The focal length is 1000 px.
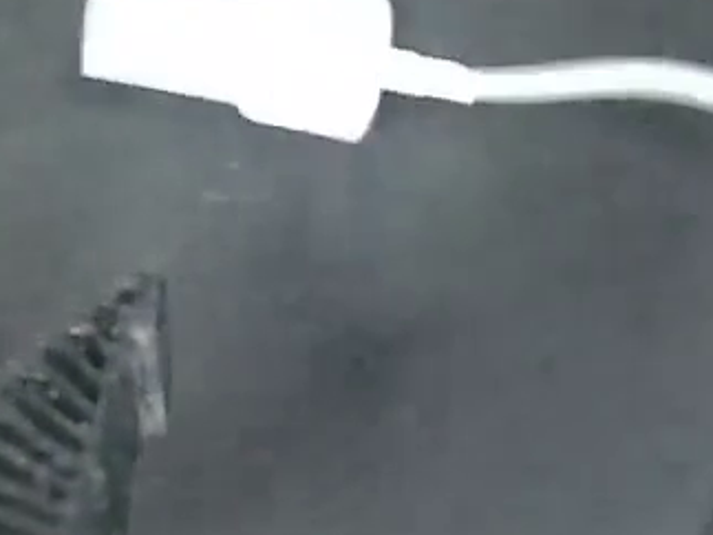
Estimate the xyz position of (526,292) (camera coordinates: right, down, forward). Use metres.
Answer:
(0.034, 0.005, 0.205)

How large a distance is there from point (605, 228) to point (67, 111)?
105 mm

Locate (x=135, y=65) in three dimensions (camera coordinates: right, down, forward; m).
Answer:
(-0.036, -0.033, 0.158)

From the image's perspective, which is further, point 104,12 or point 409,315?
point 409,315

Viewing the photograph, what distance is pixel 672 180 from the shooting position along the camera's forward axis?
0.197 m

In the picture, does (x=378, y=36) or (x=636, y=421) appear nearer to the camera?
(x=378, y=36)

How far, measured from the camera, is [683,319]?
0.218 metres

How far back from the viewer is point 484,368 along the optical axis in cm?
21.4

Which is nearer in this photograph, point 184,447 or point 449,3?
point 449,3

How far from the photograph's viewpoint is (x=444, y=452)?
8.92 inches

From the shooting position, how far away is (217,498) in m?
0.220

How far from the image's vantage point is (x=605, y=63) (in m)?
0.178

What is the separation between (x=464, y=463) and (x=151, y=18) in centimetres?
12.5

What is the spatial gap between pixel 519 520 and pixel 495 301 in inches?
2.59

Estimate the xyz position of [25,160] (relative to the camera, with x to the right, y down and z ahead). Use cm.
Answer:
(-5.6, -1.8, 16.4)

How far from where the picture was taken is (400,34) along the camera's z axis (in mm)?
166

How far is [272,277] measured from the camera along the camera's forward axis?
190mm

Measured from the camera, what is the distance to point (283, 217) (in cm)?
18.2

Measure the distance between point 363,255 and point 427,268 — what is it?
0.044 ft

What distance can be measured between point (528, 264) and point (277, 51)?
0.230 feet

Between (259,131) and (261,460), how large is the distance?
79mm
